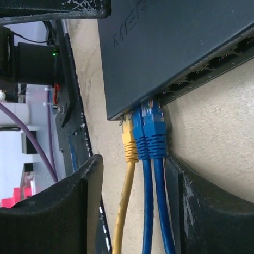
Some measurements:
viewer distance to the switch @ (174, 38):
0.11 metres.
